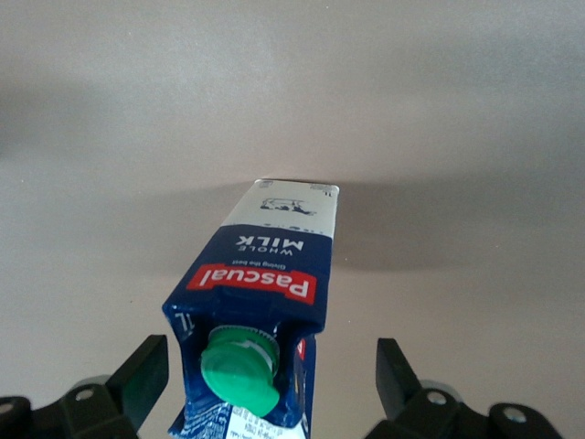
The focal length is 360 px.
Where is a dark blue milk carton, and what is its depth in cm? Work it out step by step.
Position in the image: (247, 310)
Edges: (165, 302), (324, 318)
Size in pixels = √((324 - 165)² + (318 - 302)²) = 160 px
Real size ≈ 6.6 cm
Distance from the camera = focal length × real size / size in pixels = 360 × 6.6 / 160 = 14.8 cm
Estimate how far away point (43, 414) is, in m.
0.10
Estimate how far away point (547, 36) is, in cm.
24.6
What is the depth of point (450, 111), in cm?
27.1
